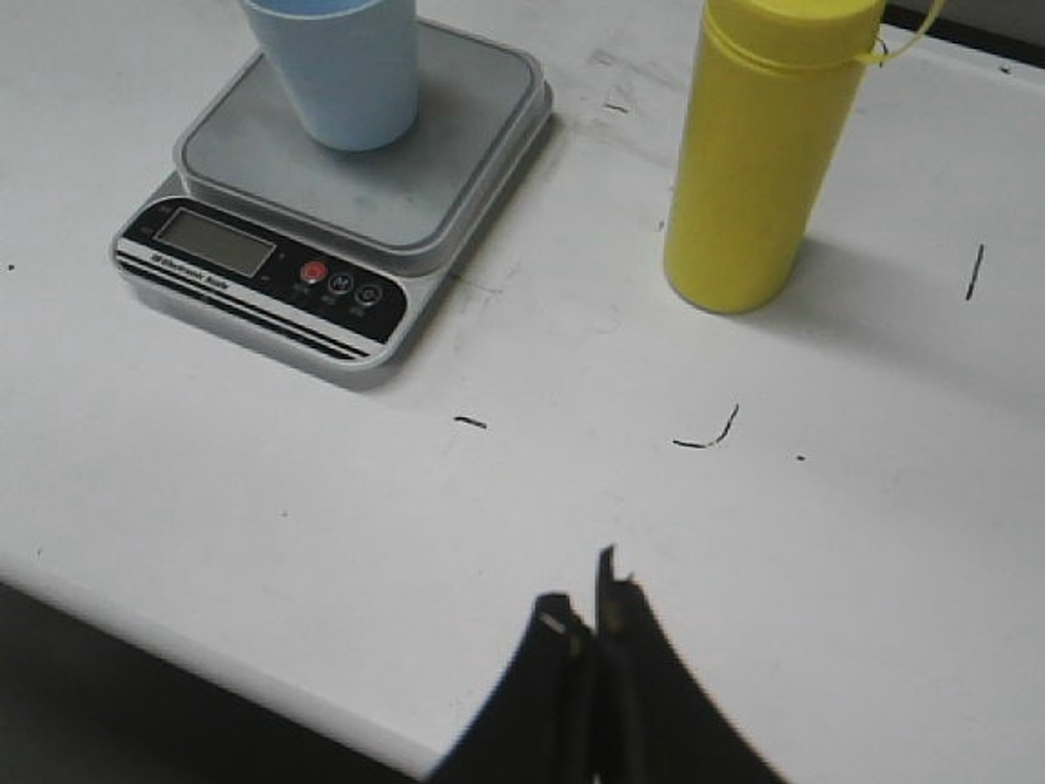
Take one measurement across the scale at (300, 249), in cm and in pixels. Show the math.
Physical size ≈ 14.7 cm
Edges: (215, 100), (459, 256)
Size in the image = sqrt((459 - 215)^2 + (256 - 100)^2) = 290 px
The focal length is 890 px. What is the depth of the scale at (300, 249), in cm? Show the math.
Depth = focal length * physical size / size in the image = 890 * 14.7 / 290 = 45.1 cm
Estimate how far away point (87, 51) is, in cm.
51.1
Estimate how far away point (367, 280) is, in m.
0.410
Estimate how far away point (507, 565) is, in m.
0.369
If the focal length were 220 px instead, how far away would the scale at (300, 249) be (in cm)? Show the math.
Depth = focal length * physical size / size in the image = 220 * 14.7 / 290 = 11.2 cm
